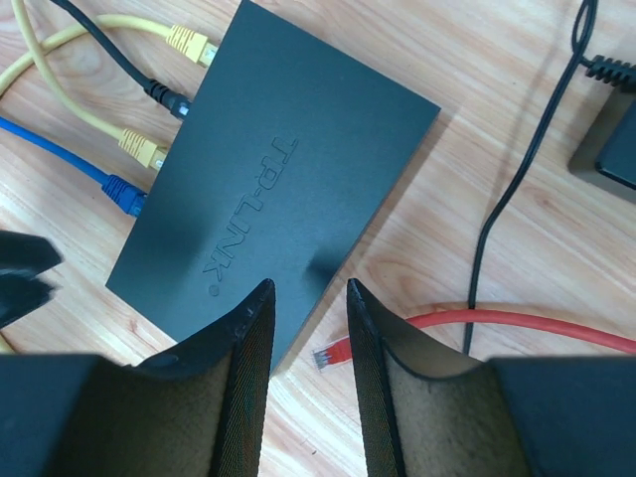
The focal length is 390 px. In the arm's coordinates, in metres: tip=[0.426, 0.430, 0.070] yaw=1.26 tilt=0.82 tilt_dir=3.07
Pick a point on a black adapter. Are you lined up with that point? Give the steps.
Black adapter: pixel (608, 149)
Going straight down, the gripper lands at: (323, 279)
Error right in the picture ≈ 0.104 m
Error up in the picture ≈ 0.051 m
Picture right, in the arm's axes = (cos(yaw), sin(yaw)) = (cos(1.26), sin(1.26)) = (0.306, 0.952)
Picture up, in the arm's axes = (-sin(yaw), cos(yaw)) = (-0.952, 0.306)
Move = error right × picture right + error up × picture up = 0.104 × (0.306, 0.952) + 0.051 × (-0.952, 0.306) = (-0.017, 0.115) m
New position = tip + move = (0.426, 0.430) + (-0.017, 0.115) = (0.409, 0.545) m
Length of the move = √((-0.017)² + 0.115²) = 0.116 m
Lined up (within 0.02 m)? 0.116 ≥ 0.02, so no
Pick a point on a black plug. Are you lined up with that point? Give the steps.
Black plug: pixel (164, 96)
Going straight down, the gripper lands at: (323, 279)
Error right in the picture ≈ -0.083 m
Error up in the picture ≈ 0.087 m
Picture right, in the arm's axes = (cos(yaw), sin(yaw)) = (cos(1.26), sin(1.26)) = (0.306, 0.952)
Picture up, in the arm's axes = (-sin(yaw), cos(yaw)) = (-0.952, 0.306)
Move = error right × picture right + error up × picture up = -0.083 × (0.306, 0.952) + 0.087 × (-0.952, 0.306) = (-0.108, -0.052) m
New position = tip + move = (0.426, 0.430) + (-0.108, -0.052) = (0.318, 0.378) m
Length of the move = √((-0.108)² + (-0.052)²) = 0.120 m
Lined up (within 0.02 m)? 0.120 ≥ 0.02, so no
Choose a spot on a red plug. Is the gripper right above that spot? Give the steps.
Red plug: pixel (333, 355)
Going straight down, the gripper lands at: (323, 279)
Error right in the picture ≈ 0.003 m
Error up in the picture ≈ -0.037 m
Picture right, in the arm's axes = (cos(yaw), sin(yaw)) = (cos(1.26), sin(1.26)) = (0.306, 0.952)
Picture up, in the arm's axes = (-sin(yaw), cos(yaw)) = (-0.952, 0.306)
Move = error right × picture right + error up × picture up = 0.003 × (0.306, 0.952) + (-0.037) × (-0.952, 0.306) = (0.036, -0.008) m
New position = tip + move = (0.426, 0.430) + (0.036, -0.008) = (0.462, 0.422) m
Length of the move = √(0.036² + (-0.008)²) = 0.037 m
Lined up (within 0.02 m)? 0.037 ≥ 0.02, so no
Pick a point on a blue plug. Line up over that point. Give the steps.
Blue plug: pixel (124, 194)
Going straight down, the gripper lands at: (323, 279)
Error right in the picture ≈ -0.109 m
Error up in the picture ≈ 0.039 m
Picture right, in the arm's axes = (cos(yaw), sin(yaw)) = (cos(1.26), sin(1.26)) = (0.306, 0.952)
Picture up, in the arm's axes = (-sin(yaw), cos(yaw)) = (-0.952, 0.306)
Move = error right × picture right + error up × picture up = -0.109 × (0.306, 0.952) + 0.039 × (-0.952, 0.306) = (-0.070, -0.092) m
New position = tip + move = (0.426, 0.430) + (-0.070, -0.092) = (0.356, 0.338) m
Length of the move = √((-0.070)² + (-0.092)²) = 0.116 m
Lined up to begin with (within 0.02 m)? 0.116 ≥ 0.02, so no
